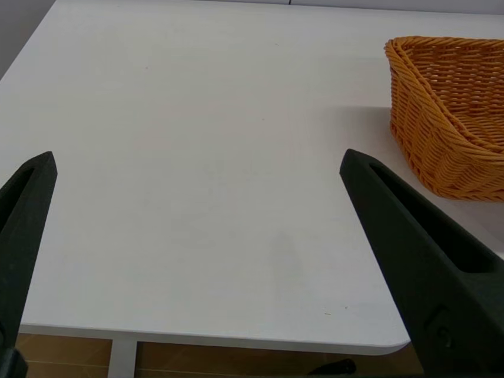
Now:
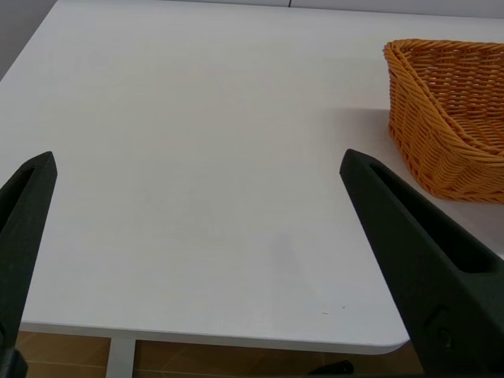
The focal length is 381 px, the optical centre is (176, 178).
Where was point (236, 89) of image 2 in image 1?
[237, 88]
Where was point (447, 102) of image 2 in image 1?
[449, 99]
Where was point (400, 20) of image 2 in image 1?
[401, 17]
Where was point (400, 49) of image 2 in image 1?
[402, 46]
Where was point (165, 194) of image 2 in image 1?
[166, 194]
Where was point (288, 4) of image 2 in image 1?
[289, 2]
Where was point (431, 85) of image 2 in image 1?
[433, 83]
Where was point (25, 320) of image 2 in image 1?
[24, 321]
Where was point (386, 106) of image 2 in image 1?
[388, 104]
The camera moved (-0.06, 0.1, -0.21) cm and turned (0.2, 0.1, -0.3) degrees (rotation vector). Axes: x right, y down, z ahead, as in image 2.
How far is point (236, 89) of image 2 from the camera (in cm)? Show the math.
Match in image 1: (237, 88)
Lens distortion: small
Without the rotation = (237, 88) rotated by (-0.2, -0.1, 0.3) degrees = (237, 90)
Disparity in x = 237 - 236 = 1 px, too small to triangulate
Depth ≈ 49.4 cm
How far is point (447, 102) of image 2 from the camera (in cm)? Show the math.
Match in image 1: (449, 99)
Lens distortion: small
Without the rotation = (449, 99) rotated by (-0.2, -0.1, 0.3) degrees = (448, 102)
Disparity in x = 448 - 447 = 1 px, too small to triangulate
Depth ≈ 45.1 cm
